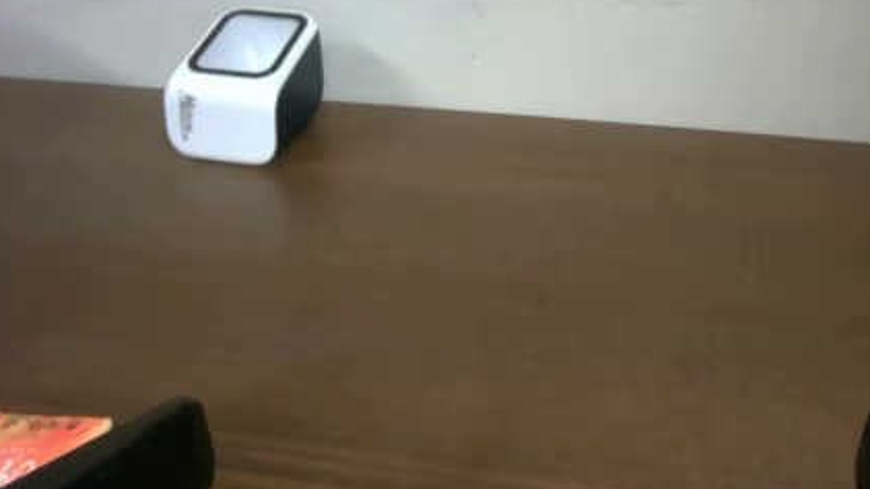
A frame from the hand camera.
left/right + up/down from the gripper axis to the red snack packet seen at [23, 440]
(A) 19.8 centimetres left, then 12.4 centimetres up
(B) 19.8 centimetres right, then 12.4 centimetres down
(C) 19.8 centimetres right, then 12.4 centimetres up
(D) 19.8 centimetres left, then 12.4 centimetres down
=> (D) 19.8 centimetres left, then 12.4 centimetres down
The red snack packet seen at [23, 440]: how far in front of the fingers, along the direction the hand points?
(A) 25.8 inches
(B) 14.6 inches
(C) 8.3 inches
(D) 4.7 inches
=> (D) 4.7 inches
